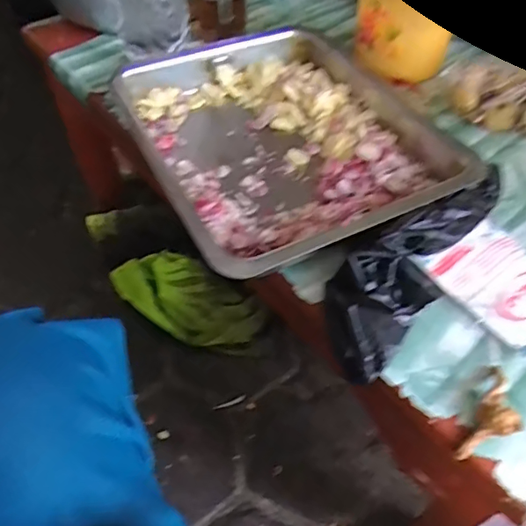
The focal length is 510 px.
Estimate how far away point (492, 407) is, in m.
0.34
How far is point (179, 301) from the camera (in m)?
0.74
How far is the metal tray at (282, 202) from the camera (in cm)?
51.1
